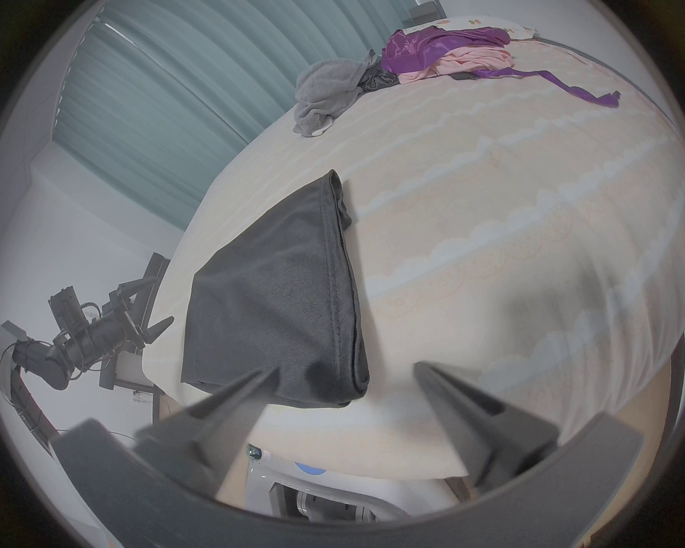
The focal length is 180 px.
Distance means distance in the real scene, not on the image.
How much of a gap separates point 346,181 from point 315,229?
82 millimetres

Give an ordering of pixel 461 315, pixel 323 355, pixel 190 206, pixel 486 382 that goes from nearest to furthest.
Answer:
pixel 486 382, pixel 461 315, pixel 323 355, pixel 190 206

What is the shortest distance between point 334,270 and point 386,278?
38mm

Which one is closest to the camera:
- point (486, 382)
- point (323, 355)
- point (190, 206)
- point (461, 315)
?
point (486, 382)

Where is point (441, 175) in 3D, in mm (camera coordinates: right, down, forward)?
(84, -84, 134)

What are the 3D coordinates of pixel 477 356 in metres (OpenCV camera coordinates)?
(0.069, 0.042, 0.076)

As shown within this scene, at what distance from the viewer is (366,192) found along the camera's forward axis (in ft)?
0.568

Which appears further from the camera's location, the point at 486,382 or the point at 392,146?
the point at 392,146

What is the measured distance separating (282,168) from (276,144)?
0.857 feet

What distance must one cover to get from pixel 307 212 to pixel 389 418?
0.575 feet

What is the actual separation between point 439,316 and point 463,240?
2.06 inches

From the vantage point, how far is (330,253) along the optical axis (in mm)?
140

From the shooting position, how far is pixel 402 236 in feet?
0.431

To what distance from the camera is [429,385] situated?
3.06 inches

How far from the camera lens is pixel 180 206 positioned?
1686 mm

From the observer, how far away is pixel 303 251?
15.7cm

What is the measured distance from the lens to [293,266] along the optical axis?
0.509 ft

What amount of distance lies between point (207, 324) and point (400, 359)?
0.237 meters

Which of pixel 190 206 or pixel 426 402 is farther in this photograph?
pixel 190 206

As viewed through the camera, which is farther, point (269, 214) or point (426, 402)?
point (269, 214)

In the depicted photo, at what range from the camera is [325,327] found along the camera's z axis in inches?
4.70

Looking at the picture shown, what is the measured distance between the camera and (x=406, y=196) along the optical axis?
145mm

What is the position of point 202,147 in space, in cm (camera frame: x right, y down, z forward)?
(-126.6, -114.8, 121.0)
